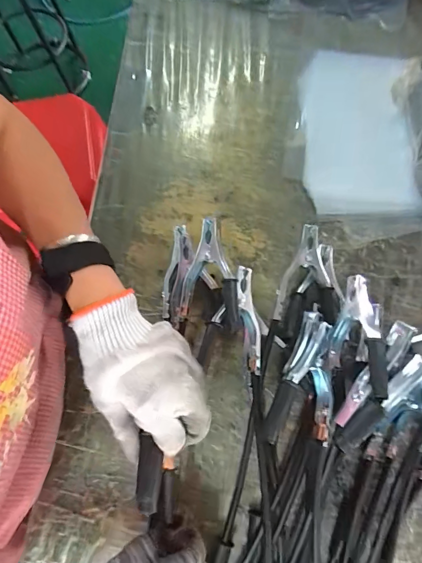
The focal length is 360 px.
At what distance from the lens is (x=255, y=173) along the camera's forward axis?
0.544 m

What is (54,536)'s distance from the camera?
42.2 centimetres

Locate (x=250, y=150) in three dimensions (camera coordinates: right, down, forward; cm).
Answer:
(6.0, -20.1, 55.0)

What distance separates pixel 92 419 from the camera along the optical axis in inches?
18.02

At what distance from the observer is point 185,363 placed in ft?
1.049

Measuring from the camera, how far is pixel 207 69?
0.588 metres

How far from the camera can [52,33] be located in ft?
4.700

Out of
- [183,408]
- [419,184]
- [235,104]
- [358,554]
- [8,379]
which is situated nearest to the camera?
[8,379]

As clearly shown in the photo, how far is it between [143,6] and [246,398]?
0.674 meters

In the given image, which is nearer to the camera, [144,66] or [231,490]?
[231,490]

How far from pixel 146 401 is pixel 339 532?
1.023 ft

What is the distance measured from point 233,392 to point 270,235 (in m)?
0.225

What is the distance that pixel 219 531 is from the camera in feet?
1.383

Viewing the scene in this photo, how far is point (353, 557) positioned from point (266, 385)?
8.10 inches

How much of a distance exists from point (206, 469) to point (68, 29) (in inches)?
65.08

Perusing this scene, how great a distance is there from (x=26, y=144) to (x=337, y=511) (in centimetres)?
51.2

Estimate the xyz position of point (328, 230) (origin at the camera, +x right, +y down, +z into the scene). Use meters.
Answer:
(0.171, -0.075, 0.522)

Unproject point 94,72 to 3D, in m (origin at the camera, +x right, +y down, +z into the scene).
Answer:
(-0.468, -0.840, 1.443)

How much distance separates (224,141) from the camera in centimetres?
55.0

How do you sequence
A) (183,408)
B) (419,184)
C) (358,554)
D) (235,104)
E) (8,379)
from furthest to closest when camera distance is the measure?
1. (235,104)
2. (419,184)
3. (358,554)
4. (183,408)
5. (8,379)

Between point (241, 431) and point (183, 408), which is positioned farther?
point (241, 431)

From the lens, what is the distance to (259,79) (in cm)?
58.2
